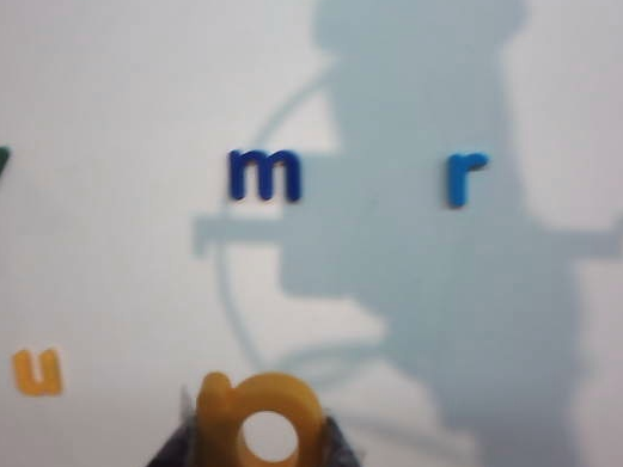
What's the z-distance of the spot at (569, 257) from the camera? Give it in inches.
Looks like 9.5 inches.
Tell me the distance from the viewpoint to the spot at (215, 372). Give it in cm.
The spot at (215, 372) sits about 27.1 centimetres away.
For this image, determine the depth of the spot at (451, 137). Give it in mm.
Approximately 238 millimetres.
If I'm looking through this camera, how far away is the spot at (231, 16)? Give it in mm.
Maybe 240 millimetres.
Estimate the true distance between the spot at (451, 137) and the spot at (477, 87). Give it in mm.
Best guess: 24 millimetres.
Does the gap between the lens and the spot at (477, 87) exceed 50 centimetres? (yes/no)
no
